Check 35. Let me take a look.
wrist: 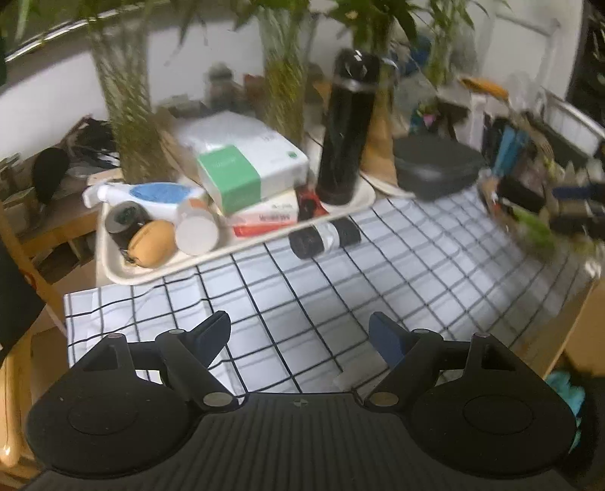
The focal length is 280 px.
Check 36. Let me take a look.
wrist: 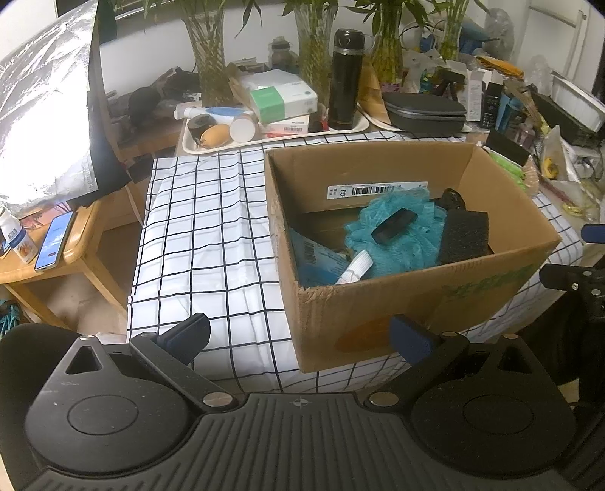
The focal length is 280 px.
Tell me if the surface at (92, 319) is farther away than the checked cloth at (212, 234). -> Yep
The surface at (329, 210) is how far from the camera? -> Roughly 320 mm
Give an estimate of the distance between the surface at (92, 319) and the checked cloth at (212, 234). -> Roughly 735 mm
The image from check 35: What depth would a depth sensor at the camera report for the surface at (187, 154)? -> Roughly 371 mm
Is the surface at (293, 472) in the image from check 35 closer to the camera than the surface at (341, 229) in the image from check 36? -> Yep
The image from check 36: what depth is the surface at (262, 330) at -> Roughly 311 mm
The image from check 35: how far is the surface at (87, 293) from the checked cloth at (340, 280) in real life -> Roughly 325 mm
